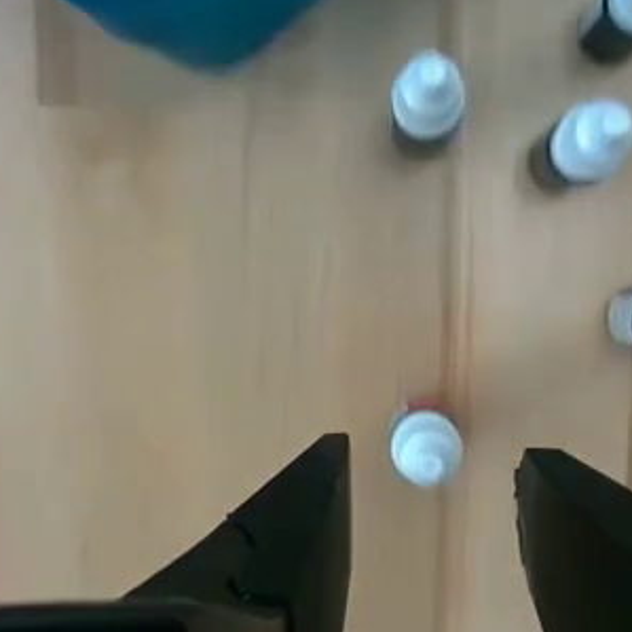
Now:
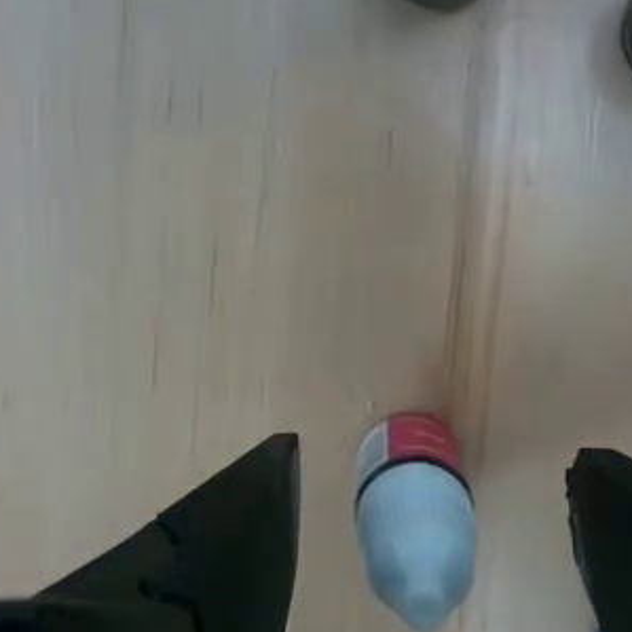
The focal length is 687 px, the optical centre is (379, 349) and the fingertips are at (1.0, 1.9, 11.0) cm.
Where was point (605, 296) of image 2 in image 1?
[536, 316]
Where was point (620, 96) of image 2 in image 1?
[532, 201]
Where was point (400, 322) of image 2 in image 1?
[411, 338]
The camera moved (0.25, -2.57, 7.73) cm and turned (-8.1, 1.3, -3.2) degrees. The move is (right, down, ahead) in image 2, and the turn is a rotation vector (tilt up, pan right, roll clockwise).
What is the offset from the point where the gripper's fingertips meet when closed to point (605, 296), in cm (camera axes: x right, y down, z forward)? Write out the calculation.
In image 1: (536, 316)
Lens distortion: small
Corrected for the turn = (536, 316) rotated by (8.1, -1.3, 3.2) degrees = (526, 226)
Disparity in x = 526 - 605 = -79 px
Pixels from centre = 526 - 379 = 147 px
Depth = (focal length * move right - pixels from centre * move ahead) / disparity = (687 * 0.25 - 147 * 7.73) / (-79) = (171.75 - 1136.31) / (-79) = -964.56 / (-79) = 12.2 cm
Right of the camera = (x - centre x) * depth / focal length = (605 - 379) * 12.2 / 687 = 4.0 cm
Down from the camera = (y - centre y) * depth / focal length = (296 - 349) * 12.2 / 687 = -0.9 cm
Offset = (right, down, depth) - fingertips = (4.0, -0.9, 12.2) - (1.0, 1.9, 11.0) = (3.0, -2.8, 1.2) cm
If I closed now, would that point be between the fingertips? no
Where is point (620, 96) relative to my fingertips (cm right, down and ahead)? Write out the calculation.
In image 1: (532, 201)
Lens distortion: small
Corrected for the turn = (532, 201) rotated by (8.1, -1.3, 3.2) degrees = (533, 105)
Disparity in x = 533 - 620 = -87 px
Pixels from centre = 533 - 379 = 154 px
Depth = (focal length * move right - pixels from centre * move ahead) / disparity = (687 * 0.25 - 154 * 7.73) / (-87) = (171.75 - 1190.42) / (-87) = -1018.67 / (-87) = 11.7 cm
Right of the camera = (x - centre x) * depth / focal length = (620 - 379) * 11.7 / 687 = 4.1 cm
Down from the camera = (y - centre y) * depth / focal length = (96 - 349) * 11.7 / 687 = -4.3 cm
Offset = (right, down, depth) - fingertips = (4.1, -4.3, 11.7) - (1.0, 1.9, 11.0) = (3.1, -6.2, 0.7) cm
If I closed now, would that point be between the fingertips? no
